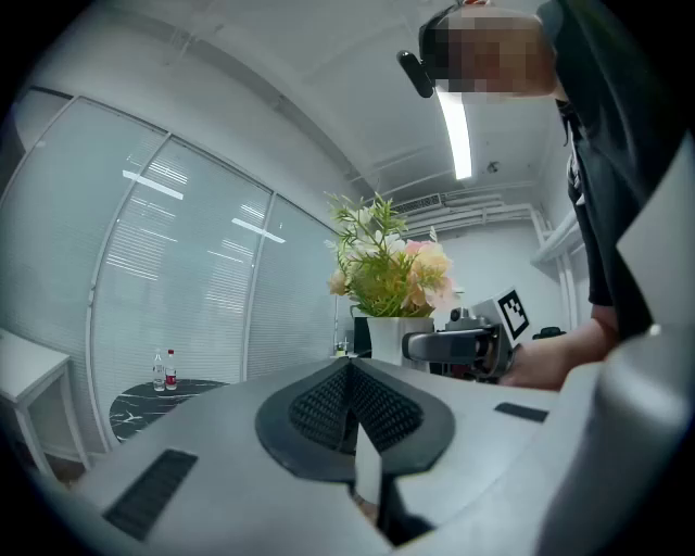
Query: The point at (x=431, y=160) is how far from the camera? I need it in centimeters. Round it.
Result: Approximately 192 cm
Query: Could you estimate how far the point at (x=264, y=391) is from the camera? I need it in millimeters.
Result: Approximately 64 mm
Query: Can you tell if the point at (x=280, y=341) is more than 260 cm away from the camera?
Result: Nope
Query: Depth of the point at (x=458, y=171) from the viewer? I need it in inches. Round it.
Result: Approximately 56 in
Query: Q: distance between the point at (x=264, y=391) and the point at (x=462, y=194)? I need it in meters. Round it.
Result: Approximately 3.04 m
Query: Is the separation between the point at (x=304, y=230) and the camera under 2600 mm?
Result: Yep
